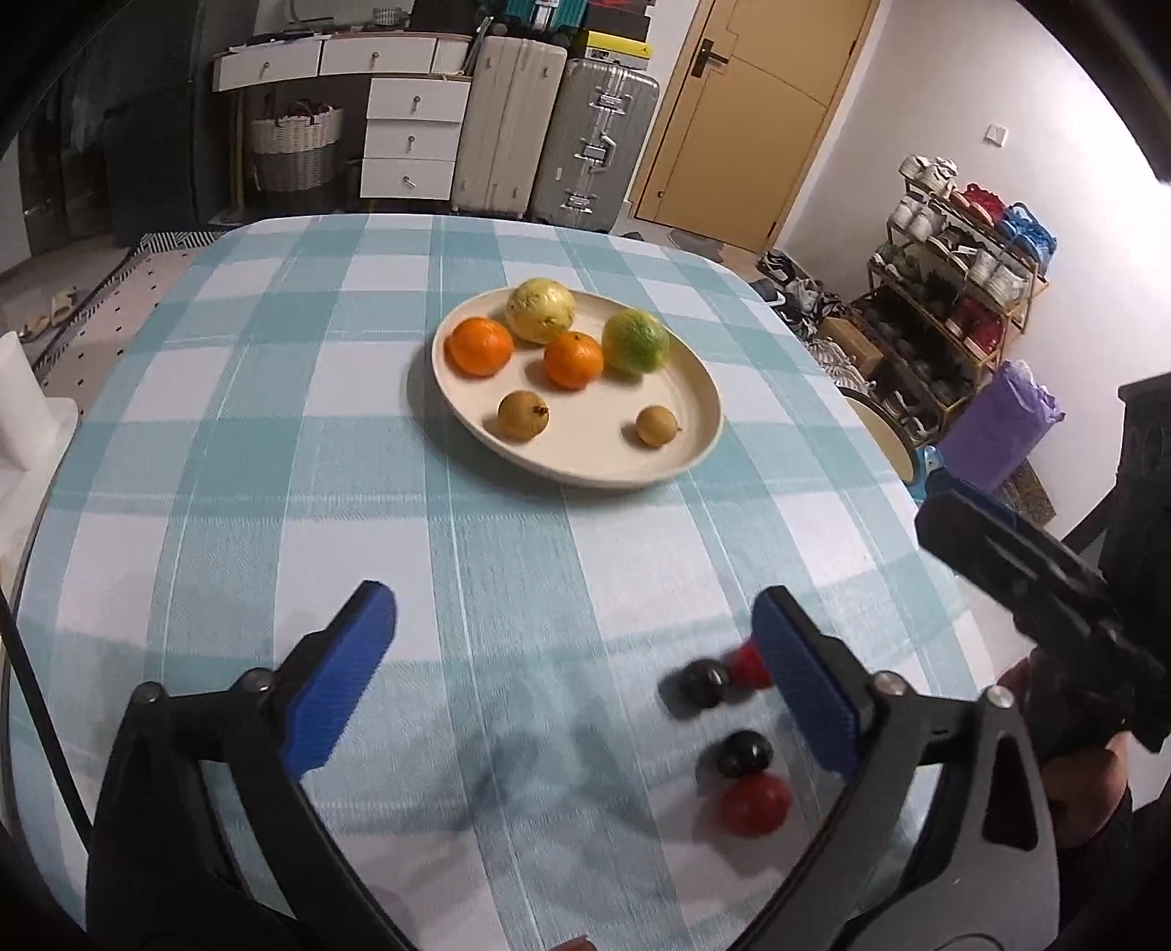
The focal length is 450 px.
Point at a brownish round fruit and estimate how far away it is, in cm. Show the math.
Position in the image: (522, 418)
Edge pixels: (498, 415), (548, 415)
Size in the image = 548 - 498 = 50 px
Actual size ≈ 2.8 cm
Distance from the camera = focal length · actual size / size in the image = 450 · 2.8 / 50 = 25.2 cm
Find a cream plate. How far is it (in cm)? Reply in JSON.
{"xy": [587, 444], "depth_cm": 27.6}
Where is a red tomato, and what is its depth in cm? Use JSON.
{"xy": [754, 807], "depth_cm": 13.5}
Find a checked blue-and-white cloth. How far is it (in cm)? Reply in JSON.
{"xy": [274, 450], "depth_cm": 21.5}
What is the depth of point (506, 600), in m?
0.201
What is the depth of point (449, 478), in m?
0.238
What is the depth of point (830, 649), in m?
0.078
